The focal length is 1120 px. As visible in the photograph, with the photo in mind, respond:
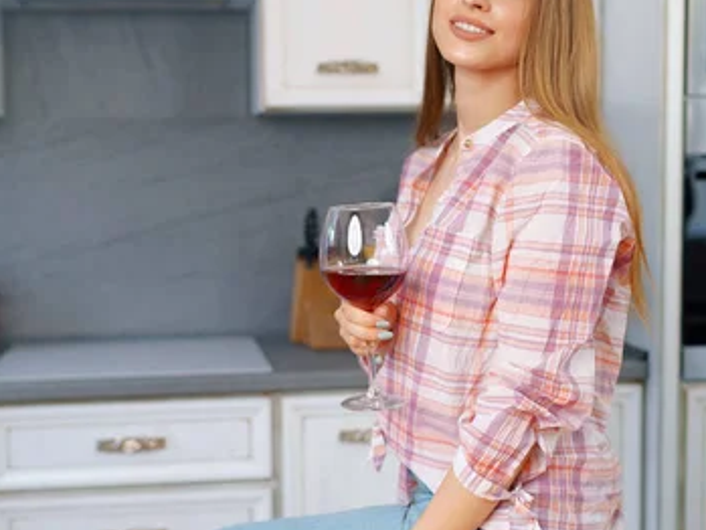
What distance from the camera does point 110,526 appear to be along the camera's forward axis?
2256 millimetres

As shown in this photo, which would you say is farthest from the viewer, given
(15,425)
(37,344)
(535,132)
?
(37,344)

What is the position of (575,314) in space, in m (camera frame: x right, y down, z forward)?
(0.23, 0.05, 1.15)

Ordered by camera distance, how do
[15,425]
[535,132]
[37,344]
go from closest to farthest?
[535,132]
[15,425]
[37,344]

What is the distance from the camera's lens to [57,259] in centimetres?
276

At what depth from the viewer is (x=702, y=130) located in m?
2.30

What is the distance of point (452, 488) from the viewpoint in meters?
1.17

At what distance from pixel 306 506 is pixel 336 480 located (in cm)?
8

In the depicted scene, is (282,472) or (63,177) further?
(63,177)

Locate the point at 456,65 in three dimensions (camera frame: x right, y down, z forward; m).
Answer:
(0.13, -0.24, 1.38)

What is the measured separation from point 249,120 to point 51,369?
840 millimetres

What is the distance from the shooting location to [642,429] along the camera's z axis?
7.89ft

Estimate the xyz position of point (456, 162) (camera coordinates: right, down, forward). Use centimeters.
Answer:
(13, -13, 146)

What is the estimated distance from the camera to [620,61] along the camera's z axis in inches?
98.3

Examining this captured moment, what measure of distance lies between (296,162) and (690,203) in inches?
38.7

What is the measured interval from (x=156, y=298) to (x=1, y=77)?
25.7 inches

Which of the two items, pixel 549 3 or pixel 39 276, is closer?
pixel 549 3

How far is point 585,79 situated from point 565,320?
305 millimetres

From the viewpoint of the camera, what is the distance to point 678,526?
2.36 meters

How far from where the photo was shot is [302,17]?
2467mm

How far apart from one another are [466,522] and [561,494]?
4.6 inches

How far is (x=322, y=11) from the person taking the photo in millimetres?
2472

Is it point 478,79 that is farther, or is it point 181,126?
point 181,126
